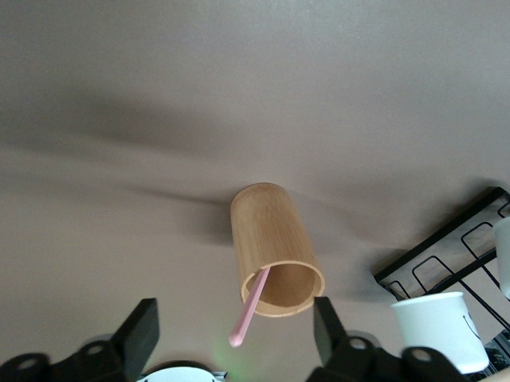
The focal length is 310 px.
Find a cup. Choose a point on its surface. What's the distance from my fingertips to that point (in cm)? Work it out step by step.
Where the fingertips would meet: pixel (236, 304), depth ≈ 16.4 cm
Cup: pixel (269, 235), depth ≈ 29.1 cm
Forward = object depth - fingertip depth = 29.1 - 16.4 = 12.7 cm
Right of the fingertips ≈ 2.3 cm
Down from the fingertips ≈ -1.9 cm
Total distance = √(forward² + right² + down²) = √(12.7² + 2.3² + (-1.9)²) = 13.0 cm
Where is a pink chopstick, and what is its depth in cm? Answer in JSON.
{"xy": [236, 338], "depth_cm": 18.1}
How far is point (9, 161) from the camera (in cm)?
30.8
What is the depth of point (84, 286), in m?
0.422
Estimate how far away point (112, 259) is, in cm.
40.2
